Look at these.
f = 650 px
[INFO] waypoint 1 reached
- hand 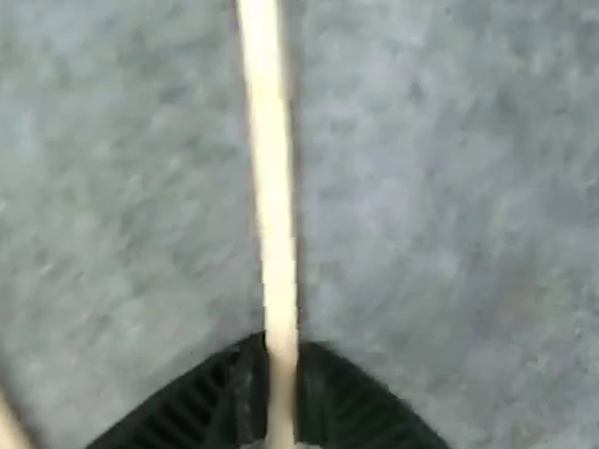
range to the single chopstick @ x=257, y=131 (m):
0.098
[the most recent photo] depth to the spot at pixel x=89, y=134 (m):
0.091
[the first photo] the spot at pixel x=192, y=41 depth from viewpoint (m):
0.091
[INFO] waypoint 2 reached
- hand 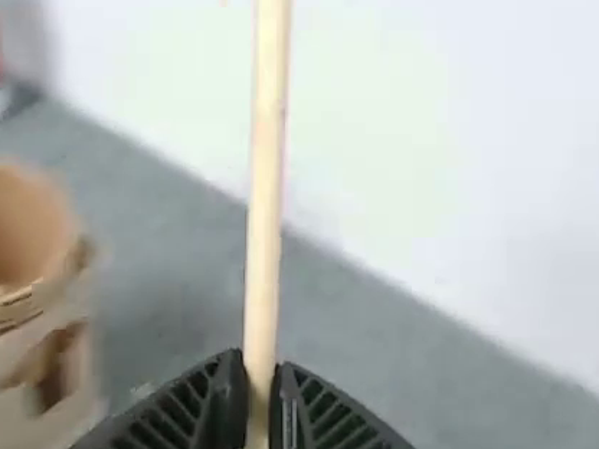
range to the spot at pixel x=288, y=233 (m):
0.512
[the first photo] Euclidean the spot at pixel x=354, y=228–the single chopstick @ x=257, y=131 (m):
0.022
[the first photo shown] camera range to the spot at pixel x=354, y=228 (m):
0.105
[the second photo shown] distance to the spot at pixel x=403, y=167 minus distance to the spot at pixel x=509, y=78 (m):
0.071
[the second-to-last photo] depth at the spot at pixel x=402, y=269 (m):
0.110
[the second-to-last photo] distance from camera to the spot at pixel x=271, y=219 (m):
0.102
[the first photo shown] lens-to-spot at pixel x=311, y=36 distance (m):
0.095
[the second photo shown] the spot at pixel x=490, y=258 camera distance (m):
0.470
